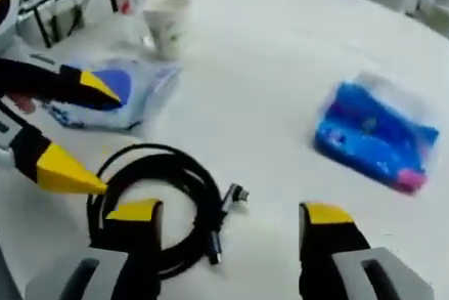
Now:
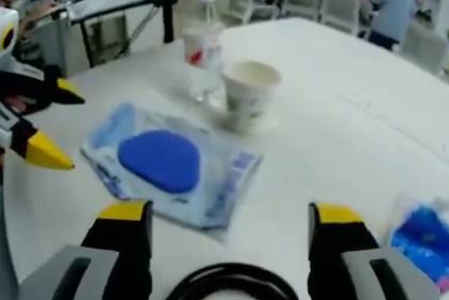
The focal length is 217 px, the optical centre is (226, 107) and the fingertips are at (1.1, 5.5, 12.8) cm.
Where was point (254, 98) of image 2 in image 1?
[169, 23]
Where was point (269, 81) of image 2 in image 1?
[181, 6]
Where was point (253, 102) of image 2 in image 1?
[169, 26]
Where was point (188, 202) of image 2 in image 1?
[118, 112]
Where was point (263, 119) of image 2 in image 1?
[184, 41]
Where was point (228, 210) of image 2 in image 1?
[146, 109]
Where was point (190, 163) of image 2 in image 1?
[123, 87]
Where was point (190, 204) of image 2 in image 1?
[119, 113]
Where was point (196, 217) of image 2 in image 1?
[124, 122]
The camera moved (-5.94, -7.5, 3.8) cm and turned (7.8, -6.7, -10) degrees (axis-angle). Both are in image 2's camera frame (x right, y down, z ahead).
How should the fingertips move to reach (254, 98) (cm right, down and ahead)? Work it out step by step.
Match in image 1: (169, 23)
Lens distortion: too large to triangulate
Depth by eye ≈ 25.2 cm
Right of the camera = (x - centre x) × depth / focal length = (254 - 226) × 25.2 / 217 = 3.3 cm
Down from the camera = (y - centre y) × depth / focal length = (98 - 107) × 25.2 / 217 = -1.0 cm
Offset = (right, down, depth) - fingertips = (3.3, -1.0, 25.2) - (1.1, 5.5, 12.8) = (2.2, -6.5, 12.4) cm
Between the fingers? no
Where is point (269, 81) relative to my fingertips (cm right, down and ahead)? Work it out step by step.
Match in image 1: (181, 6)
Lens distortion: significant, but it mostly cancels in the depth
Without the rotation = (181, 6) rotated by (-7.8, 6.7, 10) degrees = (223, 37)
Shift in x = 223 - 269 = -46 px
Pixels from centre = 223 - 226 = -3 px
Depth = (focal length × move right - pixels from centre × move ahead) / shift = (217 × (-5.94) - (-3) × 3.8) / (-46) = (-1288.98 - (-11.4)) / (-46) = -1277.58 / (-46) = 27.8 cm
Right of the camera ≈ 5.7 cm
Down from the camera ≈ -3.5 cm
Offset = (right, down, depth) - fingertips = (5.7, -3.5, 27.8) - (1.1, 5.5, 12.8) = (4.6, -9.0, 15.0) cm
Between the fingers? no
